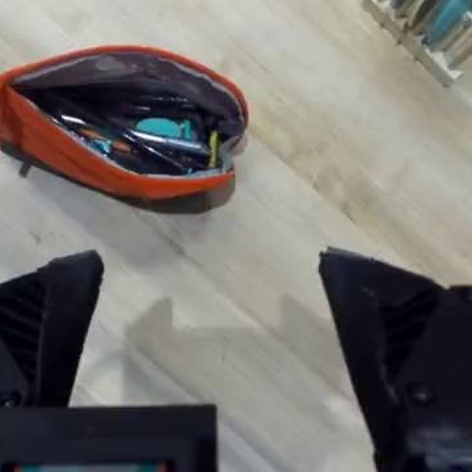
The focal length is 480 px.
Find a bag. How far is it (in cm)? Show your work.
Location: (112, 171)
Edge pixels: (92, 189), (133, 46)
Apparent size = sqrt((133 - 92)^2 + (189 - 46)^2) = 149 px
True size ≈ 12.4 cm
Distance = focal length * true size / apparent size = 480 * 12.4 / 149 = 39.9 cm
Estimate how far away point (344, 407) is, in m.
0.45
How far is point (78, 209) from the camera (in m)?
0.45
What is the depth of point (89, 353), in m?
0.43
